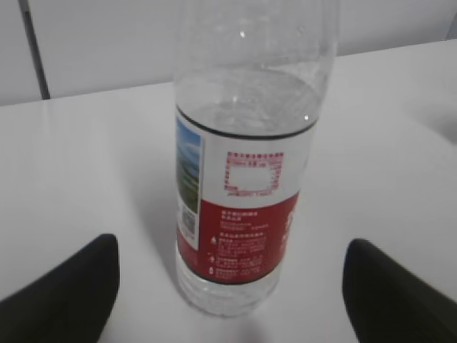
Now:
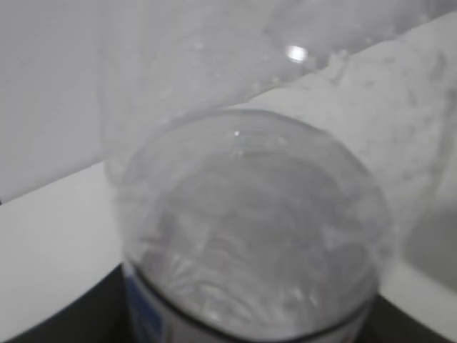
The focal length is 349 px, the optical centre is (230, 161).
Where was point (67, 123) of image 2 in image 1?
[101, 46]
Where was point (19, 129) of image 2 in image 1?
[61, 40]
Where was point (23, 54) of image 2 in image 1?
out of view
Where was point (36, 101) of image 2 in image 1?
[81, 19]
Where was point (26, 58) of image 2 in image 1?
out of view
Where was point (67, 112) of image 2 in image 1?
[104, 36]
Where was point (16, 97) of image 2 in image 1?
[66, 11]
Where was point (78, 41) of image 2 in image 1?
out of view
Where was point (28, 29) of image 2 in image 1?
out of view
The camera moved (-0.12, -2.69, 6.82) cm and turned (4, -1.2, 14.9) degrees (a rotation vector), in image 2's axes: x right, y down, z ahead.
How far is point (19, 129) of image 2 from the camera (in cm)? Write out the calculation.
Match in image 1: (61, 40)
Lens distortion: small
Without the rotation = (61, 40) rotated by (-4, 1.2, -14.9) degrees = (51, 112)
Parallax in x = 51 - 19 = 32 px
Pixels from centre = 51 - 230 = -179 px
Depth = (focal length * move right - pixels from centre * move ahead) / parallax = (349 * (-0.12) - (-179) * 6.82) / 32 = (-41.88 - (-1220.78)) / 32 = 1178.9 / 32 = 36.8 cm
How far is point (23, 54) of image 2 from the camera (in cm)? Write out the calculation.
Match in image 1: out of view, so can't triangulate
Depth by eye ~ 34.4 cm
